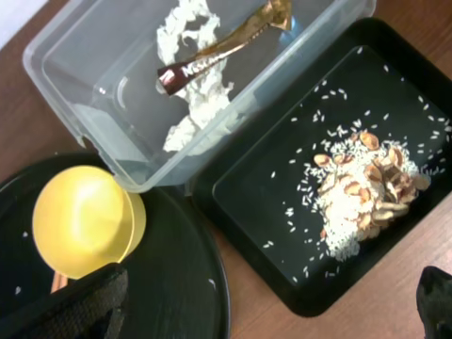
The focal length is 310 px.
What left-right and up-down translation of the end effector aligns it with the brown-gold wrapper @ (226, 42), leaving depth alone, in centimetres?
5.1 left, 5.7 up
how far forward must the claw go to be level with the brown-gold wrapper @ (226, 42)
Report lengths in centimetres. Digits only.
29.8
